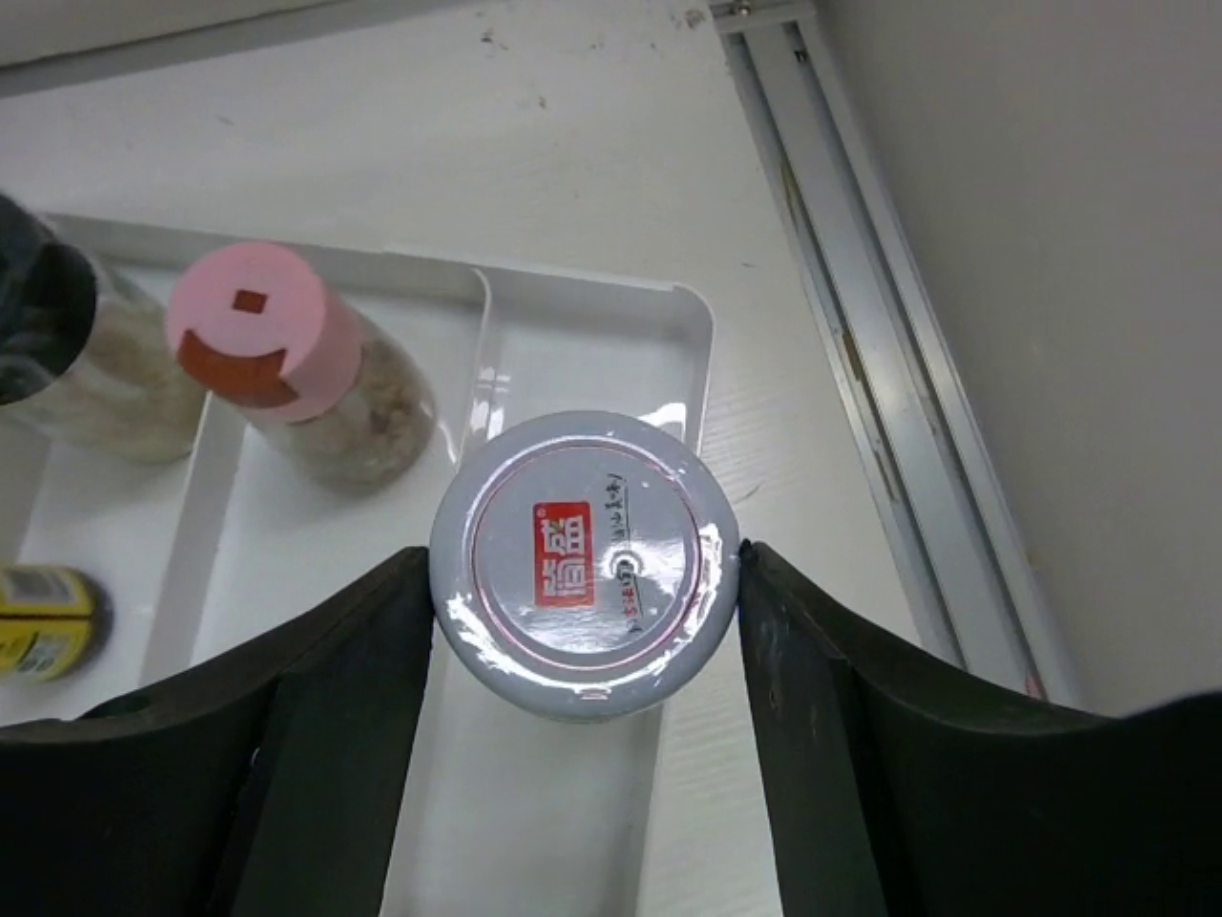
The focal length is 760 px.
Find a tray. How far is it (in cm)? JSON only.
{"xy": [573, 291], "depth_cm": 30.3}
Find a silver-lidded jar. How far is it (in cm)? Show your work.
Location: (583, 545)
Edge pixels: (584, 413), (584, 721)
Apparent size = 721 - 413 = 308 px
True size ≈ 6.0 cm
Distance = focal length · true size / apparent size = 760 · 6.0 / 308 = 14.8 cm
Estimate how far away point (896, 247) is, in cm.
36.1
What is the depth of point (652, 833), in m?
0.276
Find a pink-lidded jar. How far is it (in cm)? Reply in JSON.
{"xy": [268, 344], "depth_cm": 21.0}
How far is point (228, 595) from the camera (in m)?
0.300
